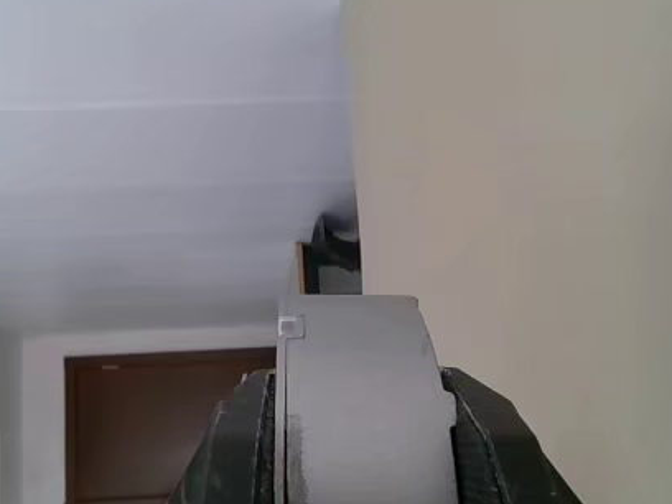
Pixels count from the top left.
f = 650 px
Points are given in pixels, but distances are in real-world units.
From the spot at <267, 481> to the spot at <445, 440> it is 2.3 cm.
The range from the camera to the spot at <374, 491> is 7.5 cm.
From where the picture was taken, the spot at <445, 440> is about 8.0 cm away.
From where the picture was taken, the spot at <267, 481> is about 6.9 cm away.
